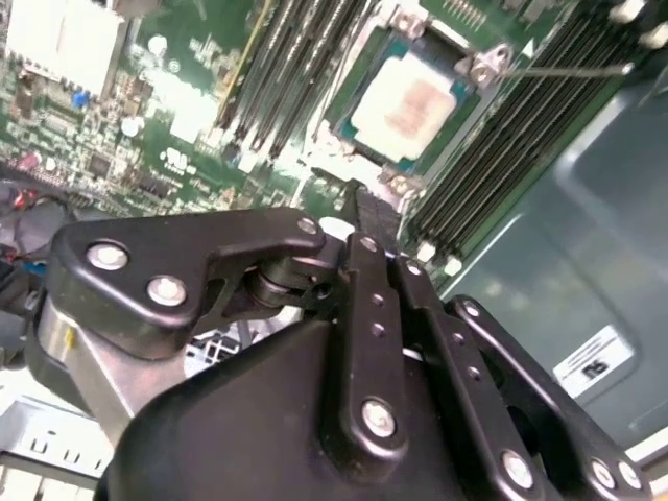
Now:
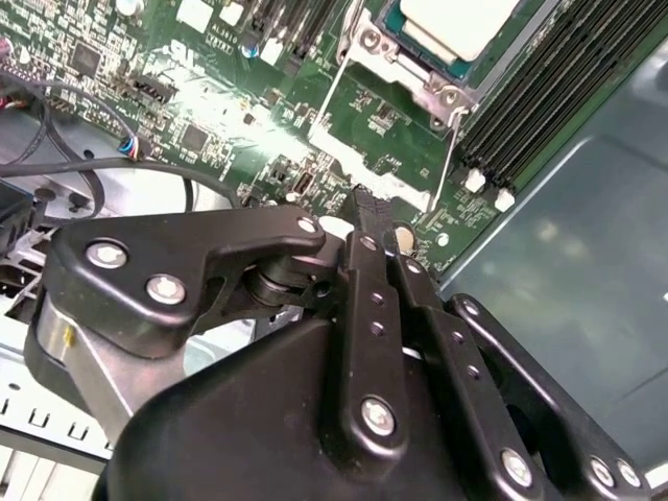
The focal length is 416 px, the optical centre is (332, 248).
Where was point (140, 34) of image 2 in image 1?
[142, 144]
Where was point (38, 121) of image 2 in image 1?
[62, 208]
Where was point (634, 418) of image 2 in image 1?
hidden
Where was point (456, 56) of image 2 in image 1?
[402, 156]
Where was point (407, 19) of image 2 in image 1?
[358, 130]
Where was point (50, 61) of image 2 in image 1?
[71, 167]
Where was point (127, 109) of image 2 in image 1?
[134, 200]
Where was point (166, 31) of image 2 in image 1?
[163, 142]
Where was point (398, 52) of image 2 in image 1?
[353, 153]
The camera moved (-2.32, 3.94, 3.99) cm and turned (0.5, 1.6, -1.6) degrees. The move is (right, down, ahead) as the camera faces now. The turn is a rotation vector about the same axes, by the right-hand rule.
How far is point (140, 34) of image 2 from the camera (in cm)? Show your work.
In image 1: (142, 144)
Lens distortion: small
Without the rotation = (142, 144) rotated by (-0.5, -1.6, 1.6) degrees = (131, 141)
Disparity in y = 141 - 34 = 107 px
Pixels from centre = 141 - 248 = -107 px
Depth = (focal length * move down - pixels from centre * move ahead) / disparity = (416 * 3.94 - (-107) * 3.99) / 107 = (1639.04 - (-426.93)) / 107 = 2065.97 / 107 = 19.3 cm
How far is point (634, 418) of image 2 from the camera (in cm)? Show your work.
In image 1: hidden, so can't triangulate
Depth by eye ≈ 12.6 cm
